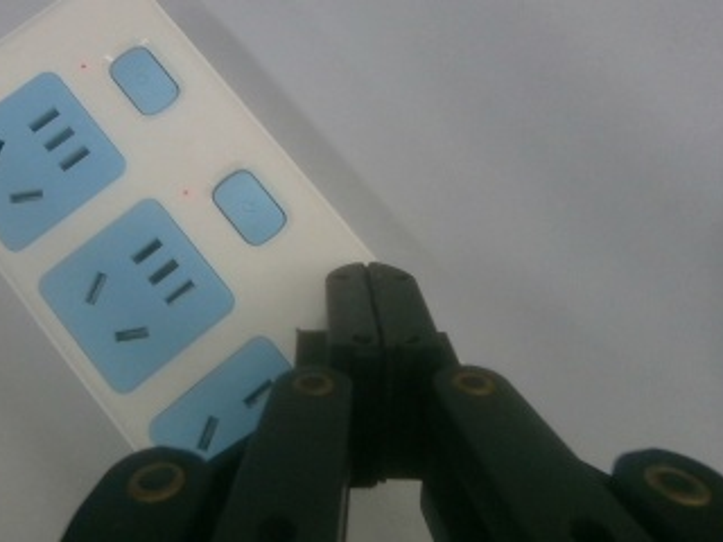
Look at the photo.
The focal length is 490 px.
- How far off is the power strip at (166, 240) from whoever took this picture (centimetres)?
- 11.5 cm.
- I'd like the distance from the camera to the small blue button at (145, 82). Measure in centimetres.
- 12.1 cm.
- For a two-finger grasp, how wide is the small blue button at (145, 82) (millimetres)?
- 11 mm.
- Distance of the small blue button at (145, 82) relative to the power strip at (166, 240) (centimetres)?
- 4.1 cm.
